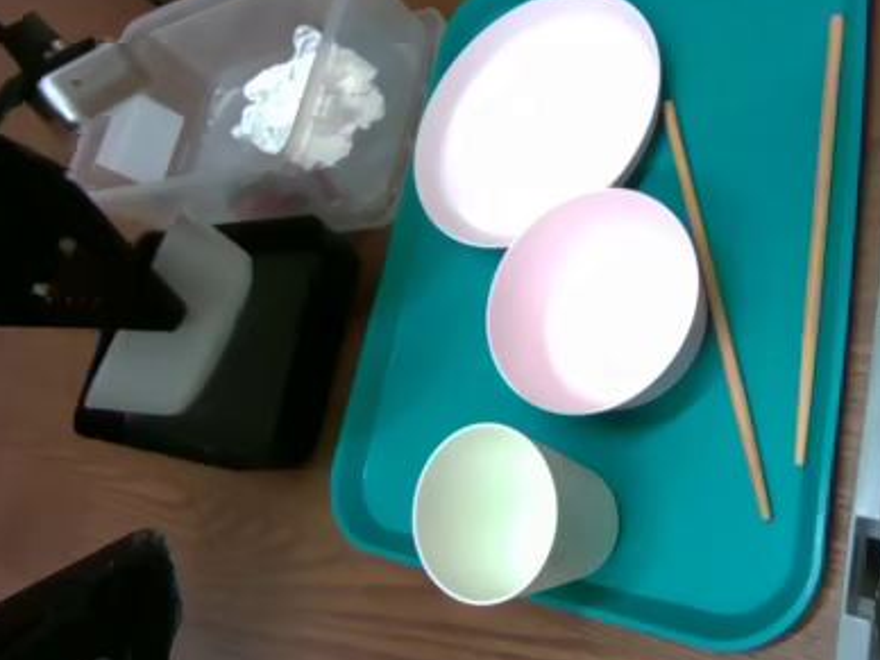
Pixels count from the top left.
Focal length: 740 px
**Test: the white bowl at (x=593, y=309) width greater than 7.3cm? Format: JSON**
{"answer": true}

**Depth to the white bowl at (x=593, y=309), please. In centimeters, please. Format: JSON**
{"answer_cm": 40.8}

